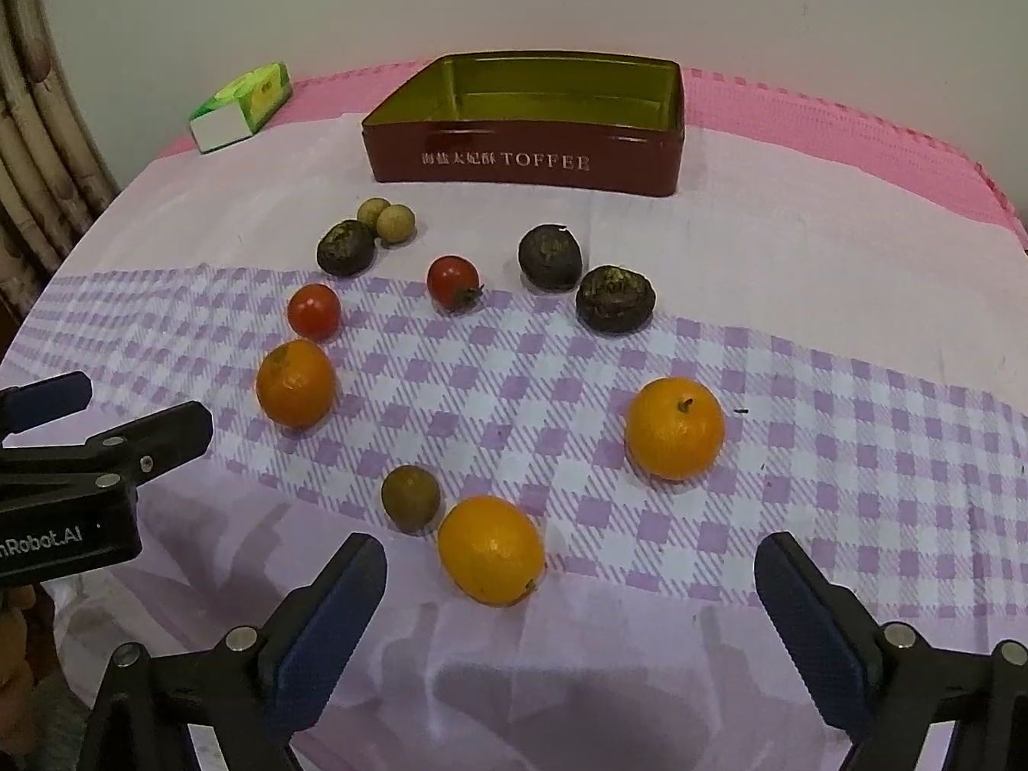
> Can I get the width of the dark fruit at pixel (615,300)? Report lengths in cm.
The dark fruit at pixel (615,300) is approximately 3.8cm in width.
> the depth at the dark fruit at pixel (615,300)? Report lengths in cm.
From where the picture was taken, the dark fruit at pixel (615,300) is about 22.2cm away.
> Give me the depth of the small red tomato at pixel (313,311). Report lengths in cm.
The range from the camera to the small red tomato at pixel (313,311) is 22.1cm.
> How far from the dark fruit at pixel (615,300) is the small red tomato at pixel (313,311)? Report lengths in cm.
Measured in 3D, the distance from the small red tomato at pixel (313,311) to the dark fruit at pixel (615,300) is 15.8cm.
